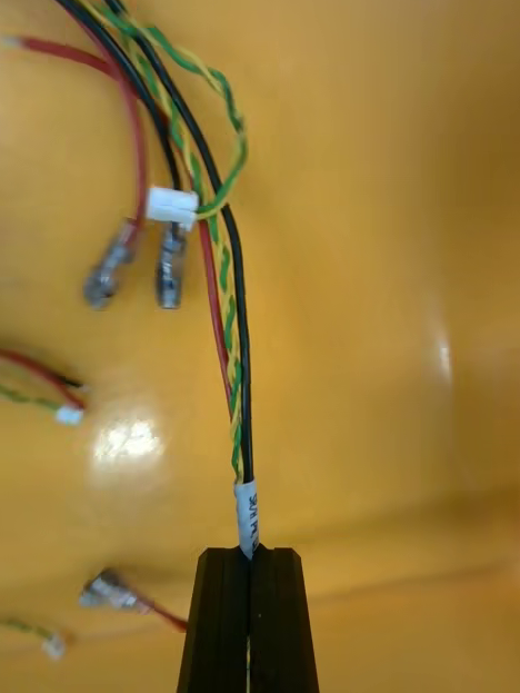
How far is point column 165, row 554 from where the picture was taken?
6.0 inches
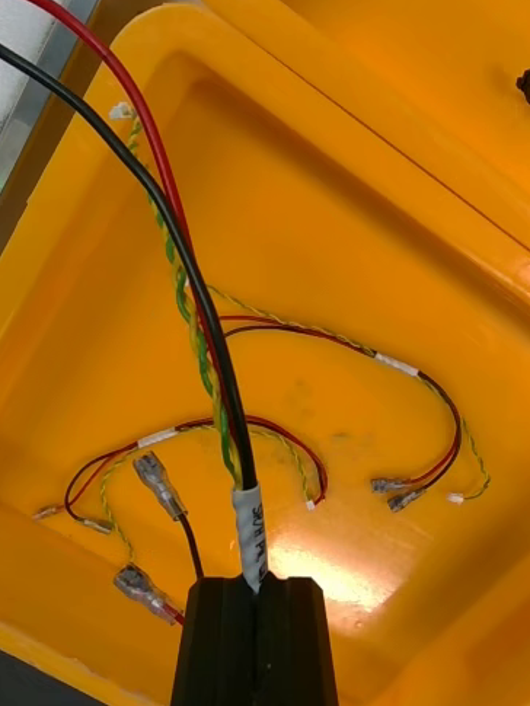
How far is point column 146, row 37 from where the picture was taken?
7.3 inches
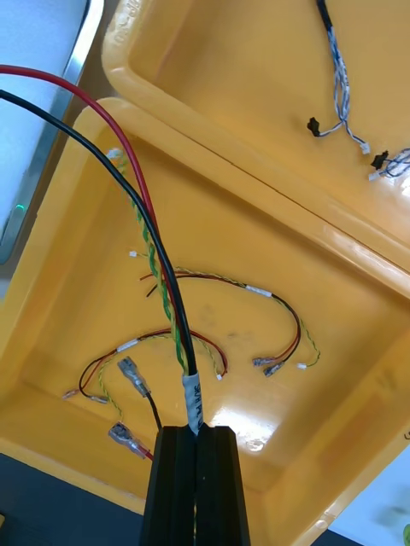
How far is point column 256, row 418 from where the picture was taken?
13.7 inches
